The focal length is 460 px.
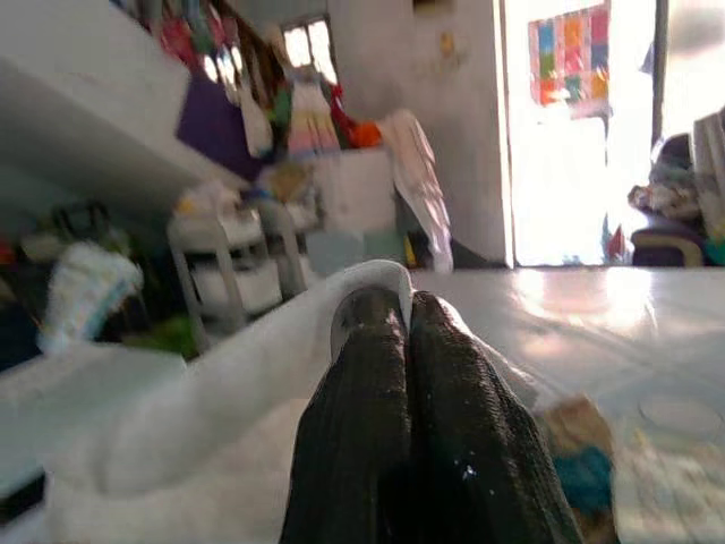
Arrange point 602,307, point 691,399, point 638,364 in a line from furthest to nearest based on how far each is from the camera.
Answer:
point 602,307 > point 638,364 > point 691,399

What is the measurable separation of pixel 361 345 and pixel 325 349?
3.8 cm

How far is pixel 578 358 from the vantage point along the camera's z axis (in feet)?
1.37

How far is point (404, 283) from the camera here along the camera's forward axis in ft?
0.33

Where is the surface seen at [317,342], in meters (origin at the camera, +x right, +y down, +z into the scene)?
(-0.011, 0.017, 0.109)

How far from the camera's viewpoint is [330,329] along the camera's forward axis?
0.10m

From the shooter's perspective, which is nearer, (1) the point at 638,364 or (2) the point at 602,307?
(1) the point at 638,364

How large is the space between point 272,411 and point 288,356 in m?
0.01

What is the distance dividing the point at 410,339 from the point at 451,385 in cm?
1.9

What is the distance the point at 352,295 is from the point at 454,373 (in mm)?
37

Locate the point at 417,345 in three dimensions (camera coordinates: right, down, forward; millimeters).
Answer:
(9, 13, 78)

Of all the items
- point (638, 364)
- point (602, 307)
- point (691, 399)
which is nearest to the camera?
point (691, 399)

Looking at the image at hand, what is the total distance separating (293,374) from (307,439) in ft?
0.16

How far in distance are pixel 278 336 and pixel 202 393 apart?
0.02 metres

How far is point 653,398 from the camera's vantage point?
1.085 feet

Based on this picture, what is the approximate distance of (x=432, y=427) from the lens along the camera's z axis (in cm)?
6.1

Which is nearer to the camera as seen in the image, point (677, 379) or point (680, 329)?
point (677, 379)

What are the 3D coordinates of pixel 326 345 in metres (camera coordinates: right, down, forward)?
(-0.009, 0.018, 0.108)

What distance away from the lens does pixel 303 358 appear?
0.360 ft

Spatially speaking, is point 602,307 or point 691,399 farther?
point 602,307

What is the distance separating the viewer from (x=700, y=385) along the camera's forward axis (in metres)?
0.34

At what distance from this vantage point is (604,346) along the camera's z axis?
43.3 cm

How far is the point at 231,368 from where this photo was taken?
10.4 centimetres
